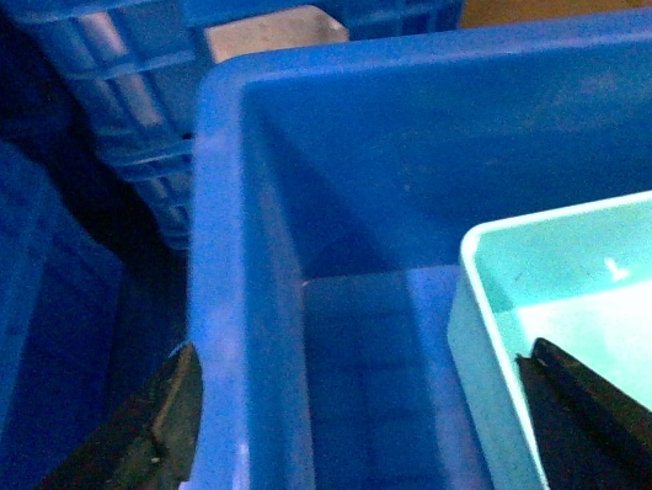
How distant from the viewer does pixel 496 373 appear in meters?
0.206

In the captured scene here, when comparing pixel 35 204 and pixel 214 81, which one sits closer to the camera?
pixel 214 81

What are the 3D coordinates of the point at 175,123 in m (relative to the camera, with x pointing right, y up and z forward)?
(-0.119, 0.096, 0.394)

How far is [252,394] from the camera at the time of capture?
13.8 centimetres

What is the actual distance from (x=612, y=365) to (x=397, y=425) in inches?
5.00

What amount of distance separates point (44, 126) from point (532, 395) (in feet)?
1.417

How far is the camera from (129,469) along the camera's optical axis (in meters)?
0.069

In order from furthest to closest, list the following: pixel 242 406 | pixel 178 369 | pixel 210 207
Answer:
1. pixel 210 207
2. pixel 242 406
3. pixel 178 369

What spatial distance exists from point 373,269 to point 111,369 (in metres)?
0.314

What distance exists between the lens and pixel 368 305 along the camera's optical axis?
31.7cm

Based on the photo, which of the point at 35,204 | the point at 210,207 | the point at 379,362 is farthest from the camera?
the point at 35,204

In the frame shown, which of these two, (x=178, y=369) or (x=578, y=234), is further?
(x=578, y=234)

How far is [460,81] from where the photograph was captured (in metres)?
0.201

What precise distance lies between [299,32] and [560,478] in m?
0.313

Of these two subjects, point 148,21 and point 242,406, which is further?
point 148,21

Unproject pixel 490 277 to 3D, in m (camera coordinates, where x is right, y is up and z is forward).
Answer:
(0.082, -0.016, 0.251)

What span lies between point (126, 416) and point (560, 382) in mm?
74

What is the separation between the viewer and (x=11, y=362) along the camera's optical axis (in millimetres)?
350

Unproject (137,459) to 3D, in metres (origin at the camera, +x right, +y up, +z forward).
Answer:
(-0.027, -0.031, 0.070)

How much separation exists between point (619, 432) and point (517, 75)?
161mm

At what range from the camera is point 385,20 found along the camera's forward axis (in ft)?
1.141

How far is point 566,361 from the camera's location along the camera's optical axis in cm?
9.0

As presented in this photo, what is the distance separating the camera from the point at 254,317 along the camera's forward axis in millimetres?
157
